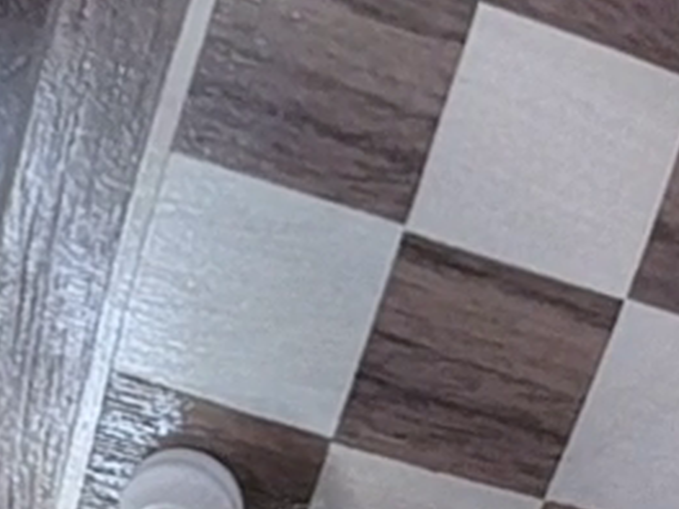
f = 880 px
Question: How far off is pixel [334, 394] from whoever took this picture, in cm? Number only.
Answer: 11.3

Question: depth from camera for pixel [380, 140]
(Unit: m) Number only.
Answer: 0.106

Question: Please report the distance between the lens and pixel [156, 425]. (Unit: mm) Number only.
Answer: 114

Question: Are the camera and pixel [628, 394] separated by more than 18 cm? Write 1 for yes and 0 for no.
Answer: 0

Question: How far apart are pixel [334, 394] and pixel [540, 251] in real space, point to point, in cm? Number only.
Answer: 3.2

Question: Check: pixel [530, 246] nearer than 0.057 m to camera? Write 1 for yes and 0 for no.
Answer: 0

